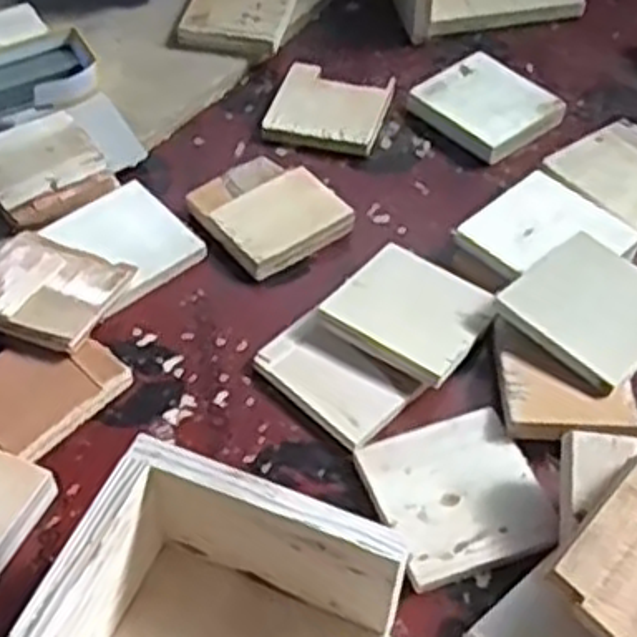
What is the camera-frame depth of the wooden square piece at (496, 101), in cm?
78.4
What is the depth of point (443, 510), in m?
0.565
